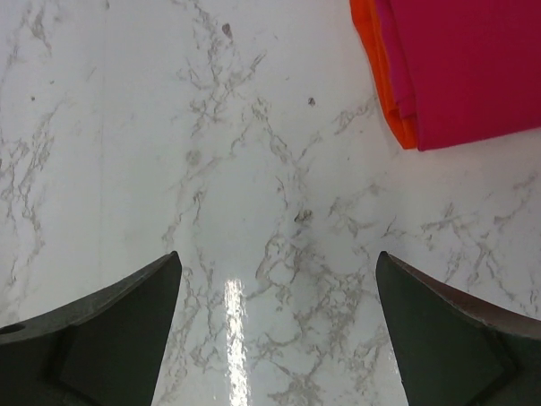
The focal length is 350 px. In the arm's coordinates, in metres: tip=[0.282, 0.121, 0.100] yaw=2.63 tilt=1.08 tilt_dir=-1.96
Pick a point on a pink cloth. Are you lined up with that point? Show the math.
Pink cloth: at (483, 69)
Spot straight below the gripper: (308, 273)
Error right in the image ~ 0.101 m
Error up in the image ~ 0.097 m
Image right, in the arm's axes = (cos(yaw), sin(yaw)) = (cos(2.63), sin(2.63)) = (-0.872, 0.490)
Image up, in the arm's axes = (-sin(yaw), cos(yaw)) = (-0.490, -0.872)
Move = error right * image right + error up * image up = 0.101 * (-0.872, 0.490) + 0.097 * (-0.490, -0.872) = (-0.136, -0.035) m
New position = tip + move = (0.282, 0.121) + (-0.136, -0.035) = (0.146, 0.086) m
Distance to move = sqrt((-0.136)**2 + (-0.035)**2) = 0.140 m
Lined up (within 0.02 m)? 0.140 >= 0.02, so no
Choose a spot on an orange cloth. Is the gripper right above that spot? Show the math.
Orange cloth: at (405, 134)
Spot straight below the gripper: (308, 273)
Error right in the image ~ 0.064 m
Error up in the image ~ 0.075 m
Image right, in the arm's axes = (cos(yaw), sin(yaw)) = (cos(2.63), sin(2.63)) = (-0.872, 0.490)
Image up, in the arm's axes = (-sin(yaw), cos(yaw)) = (-0.490, -0.872)
Move = error right * image right + error up * image up = 0.064 * (-0.872, 0.490) + 0.075 * (-0.490, -0.872) = (-0.093, -0.034) m
New position = tip + move = (0.282, 0.121) + (-0.093, -0.034) = (0.189, 0.087) m
Distance to move = sqrt((-0.093)**2 + (-0.034)**2) = 0.099 m
Lined up (within 0.02 m)? 0.099 >= 0.02, so no
